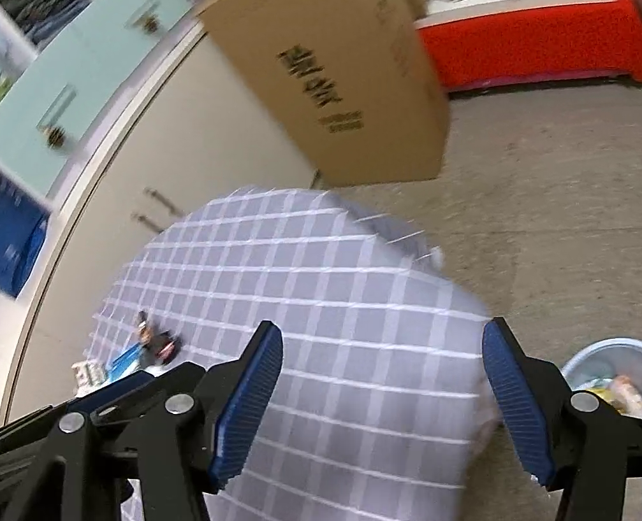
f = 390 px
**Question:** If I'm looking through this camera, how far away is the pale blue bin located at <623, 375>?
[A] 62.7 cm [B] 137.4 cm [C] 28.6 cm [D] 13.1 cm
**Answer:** A

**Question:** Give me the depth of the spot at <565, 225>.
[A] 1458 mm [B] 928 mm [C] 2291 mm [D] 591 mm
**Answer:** B

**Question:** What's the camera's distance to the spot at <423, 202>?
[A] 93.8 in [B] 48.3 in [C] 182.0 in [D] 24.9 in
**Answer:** B

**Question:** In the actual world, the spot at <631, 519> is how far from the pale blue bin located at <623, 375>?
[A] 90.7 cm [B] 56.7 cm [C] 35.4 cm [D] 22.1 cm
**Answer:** C

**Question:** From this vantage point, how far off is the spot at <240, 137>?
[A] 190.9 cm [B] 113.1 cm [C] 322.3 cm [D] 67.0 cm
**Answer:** B

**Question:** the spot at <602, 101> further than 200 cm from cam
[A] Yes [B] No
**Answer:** B

